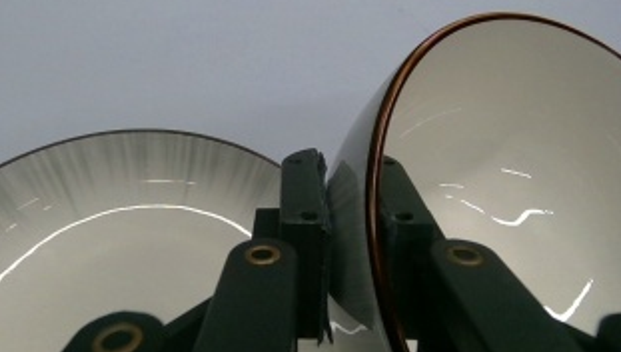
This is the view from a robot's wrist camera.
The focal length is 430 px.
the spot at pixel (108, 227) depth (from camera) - 0.19 m
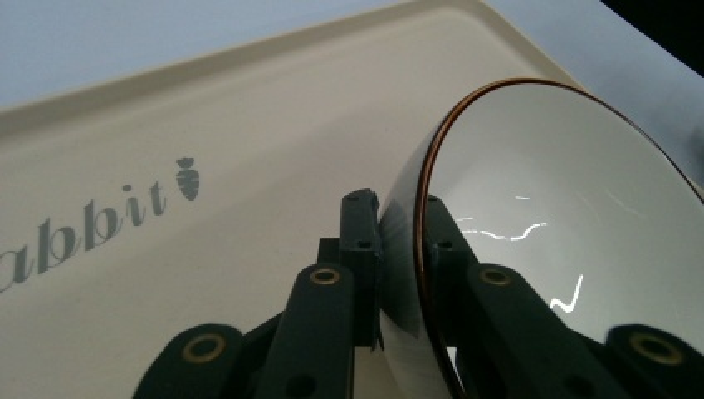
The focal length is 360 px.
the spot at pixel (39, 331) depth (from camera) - 0.11 m
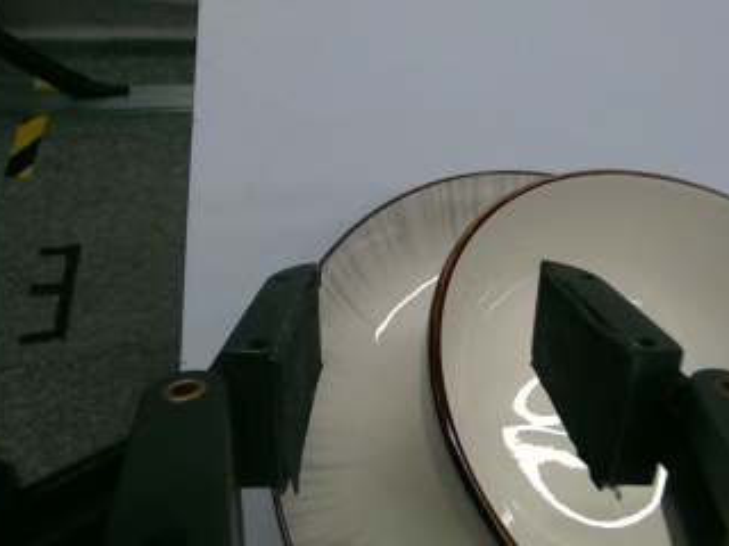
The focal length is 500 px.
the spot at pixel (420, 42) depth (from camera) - 0.29 m
